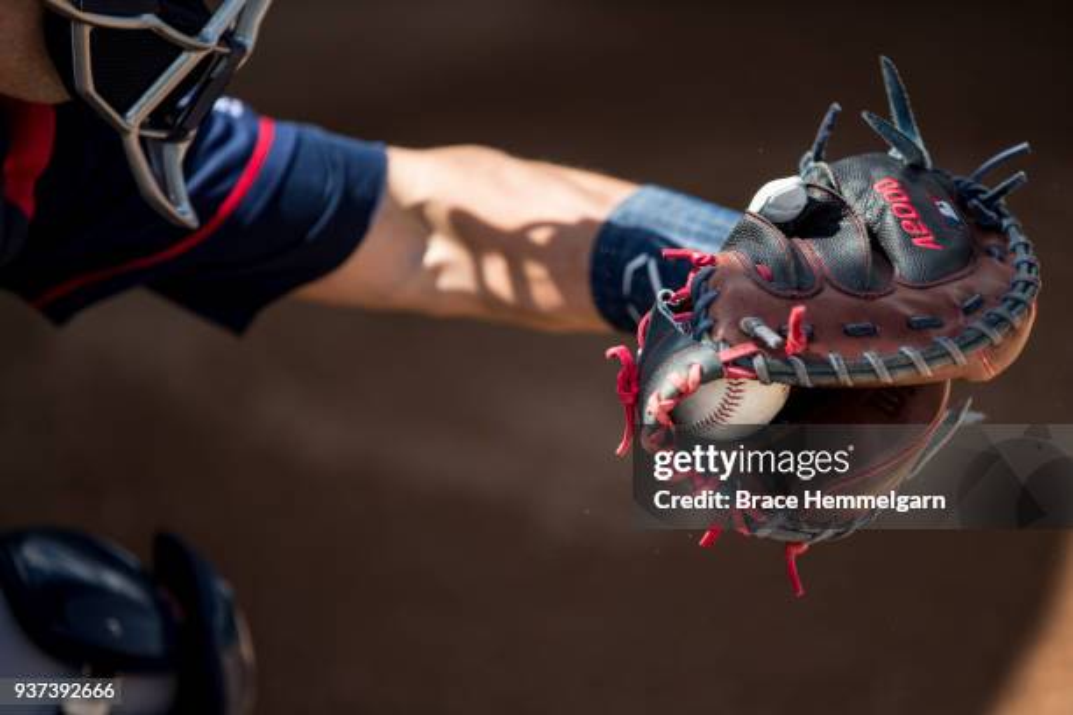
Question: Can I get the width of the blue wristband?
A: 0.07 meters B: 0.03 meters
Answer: A: 0.07 meters

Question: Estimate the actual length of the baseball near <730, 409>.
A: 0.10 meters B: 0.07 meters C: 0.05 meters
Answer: B: 0.07 meters

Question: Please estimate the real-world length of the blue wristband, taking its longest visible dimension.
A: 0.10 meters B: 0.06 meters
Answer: A: 0.10 meters

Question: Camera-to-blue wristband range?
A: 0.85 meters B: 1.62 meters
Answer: B: 1.62 meters

